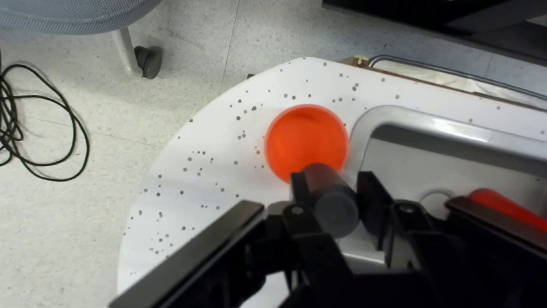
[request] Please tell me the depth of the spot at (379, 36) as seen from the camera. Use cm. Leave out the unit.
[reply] 78.0
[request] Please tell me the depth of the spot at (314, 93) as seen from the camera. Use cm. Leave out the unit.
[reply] 25.9
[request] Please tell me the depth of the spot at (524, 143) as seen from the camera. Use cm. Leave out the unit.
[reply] 26.3
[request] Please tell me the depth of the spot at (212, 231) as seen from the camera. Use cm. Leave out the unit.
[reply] 11.2
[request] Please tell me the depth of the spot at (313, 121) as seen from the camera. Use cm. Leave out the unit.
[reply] 24.1
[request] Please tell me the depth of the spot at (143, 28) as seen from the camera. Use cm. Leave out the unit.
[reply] 77.9
